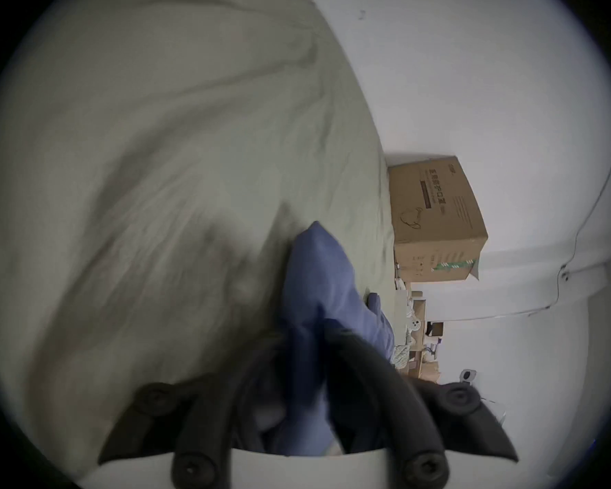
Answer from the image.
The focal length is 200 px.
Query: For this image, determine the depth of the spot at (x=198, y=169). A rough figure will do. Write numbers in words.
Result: Eight centimetres
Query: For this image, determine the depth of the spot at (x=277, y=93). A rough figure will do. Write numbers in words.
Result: Thirteen centimetres
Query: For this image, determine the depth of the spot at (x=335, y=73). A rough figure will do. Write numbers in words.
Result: Thirty-three centimetres
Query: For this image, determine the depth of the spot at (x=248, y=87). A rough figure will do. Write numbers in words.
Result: Ten centimetres
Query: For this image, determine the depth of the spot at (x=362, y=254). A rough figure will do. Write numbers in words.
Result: Thirty-one centimetres
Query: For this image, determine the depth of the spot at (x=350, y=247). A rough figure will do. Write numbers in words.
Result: Twenty-six centimetres
